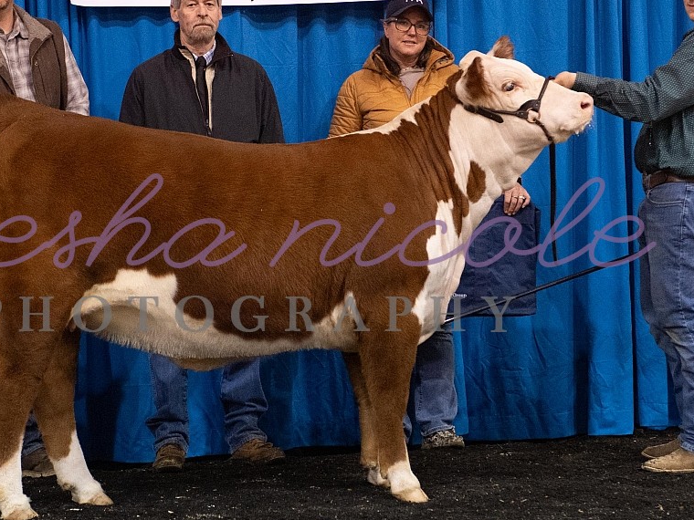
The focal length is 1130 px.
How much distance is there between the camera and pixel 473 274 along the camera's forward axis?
5.35 metres

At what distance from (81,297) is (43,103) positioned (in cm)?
120

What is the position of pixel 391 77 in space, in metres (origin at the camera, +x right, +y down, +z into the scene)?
(0.20, -0.83, 5.18)

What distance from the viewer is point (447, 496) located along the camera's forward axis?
13.6 ft

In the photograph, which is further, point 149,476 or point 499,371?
point 499,371

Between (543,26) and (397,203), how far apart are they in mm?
2131

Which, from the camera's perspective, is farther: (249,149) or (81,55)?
(81,55)

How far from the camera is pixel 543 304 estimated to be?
5.85 metres

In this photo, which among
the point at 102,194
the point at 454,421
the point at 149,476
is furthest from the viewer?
the point at 454,421

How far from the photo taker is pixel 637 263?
598 centimetres

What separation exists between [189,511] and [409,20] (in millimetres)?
2429

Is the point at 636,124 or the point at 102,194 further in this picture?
the point at 636,124

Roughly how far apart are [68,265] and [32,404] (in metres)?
0.50

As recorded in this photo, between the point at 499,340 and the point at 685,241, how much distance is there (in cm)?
148

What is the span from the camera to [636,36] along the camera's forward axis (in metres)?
5.80

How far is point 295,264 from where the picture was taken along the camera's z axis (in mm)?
3906

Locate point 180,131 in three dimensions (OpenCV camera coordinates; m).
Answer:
(-0.65, -0.50, 4.38)

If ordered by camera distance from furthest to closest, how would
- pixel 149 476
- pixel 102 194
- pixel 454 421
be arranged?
pixel 454 421
pixel 149 476
pixel 102 194

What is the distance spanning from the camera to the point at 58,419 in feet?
13.1

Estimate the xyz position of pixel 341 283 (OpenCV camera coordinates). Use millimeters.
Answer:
(-19, 81, 3956)

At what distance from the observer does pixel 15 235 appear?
3.68 m

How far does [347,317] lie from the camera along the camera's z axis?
158 inches

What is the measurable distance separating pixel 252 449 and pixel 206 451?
42 cm
